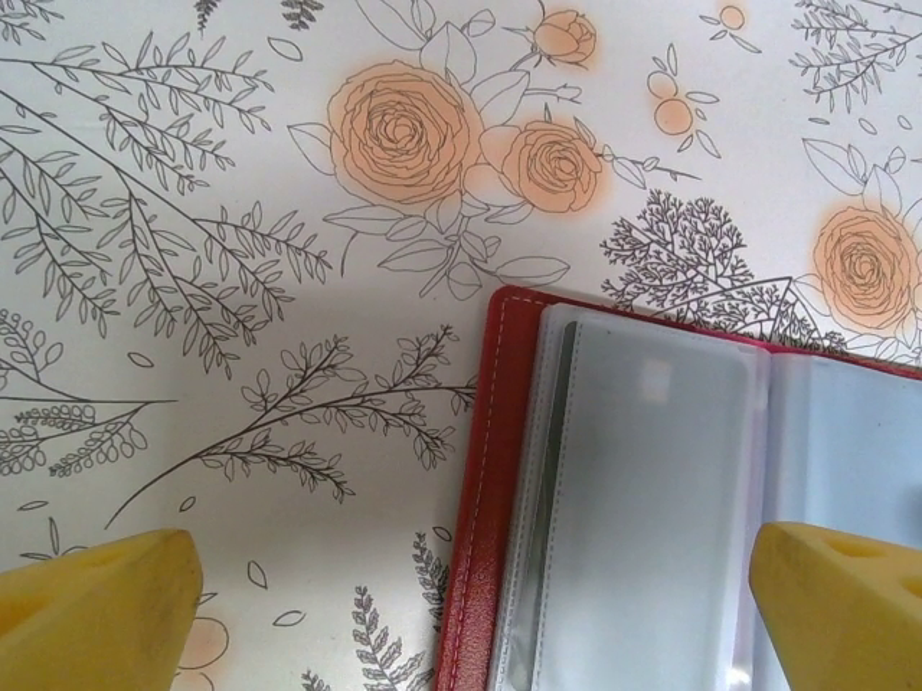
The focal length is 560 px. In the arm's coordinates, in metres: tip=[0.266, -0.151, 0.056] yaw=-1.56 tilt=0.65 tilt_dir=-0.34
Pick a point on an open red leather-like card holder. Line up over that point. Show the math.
Open red leather-like card holder: pixel (476, 504)
Going straight down, the gripper lands at: (429, 515)
Error right in the image: about 0.011 m
Error up in the image: about 0.002 m
Image right, in the arm's axes = (cos(yaw), sin(yaw)) = (cos(-1.56), sin(-1.56)) = (0.011, -1.000)
Image up, in the arm's axes = (-sin(yaw), cos(yaw)) = (1.000, 0.011)
Move = error right * image right + error up * image up = 0.011 * (0.011, -1.000) + 0.002 * (1.000, 0.011) = (0.002, -0.011) m
New position = tip + move = (0.266, -0.151) + (0.002, -0.011) = (0.268, -0.162) m
Length of the move = sqrt(0.002^2 + (-0.011)^2) = 0.011 m
Lined up to begin with (within 0.02 m)? 0.011 < 0.02, so yes
